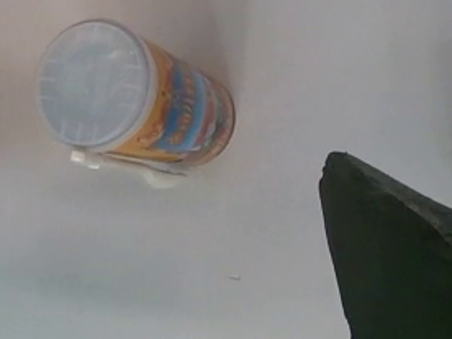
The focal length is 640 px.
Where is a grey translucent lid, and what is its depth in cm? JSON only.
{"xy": [95, 74], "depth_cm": 31.1}
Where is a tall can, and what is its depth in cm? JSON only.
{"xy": [122, 99], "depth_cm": 30.3}
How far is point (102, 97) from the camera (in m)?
0.308
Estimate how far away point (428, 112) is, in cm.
37.6
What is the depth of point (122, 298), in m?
0.437
